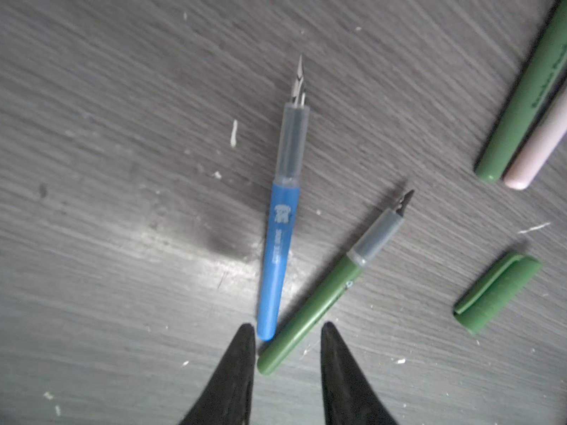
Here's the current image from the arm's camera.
To put the pink pen at [539, 152] at the green pen at [348, 269], which way in the frame must it move? Answer with up or down. -> down
On the image's horizontal axis, does the green pen at [348, 269] fall left or right of the green cap at [494, 289]? -> left
Horizontal direction for moving the green cap at [494, 289] to the blue pen at [296, 111]? (left/right) -> left
To get to the blue pen at [296, 111], which way along the depth axis does the green cap at [494, 289] move, closer to the camera or farther from it? -> closer
For reaching the blue pen at [296, 111], does the green cap at [494, 289] go up or down in the picture? -> up
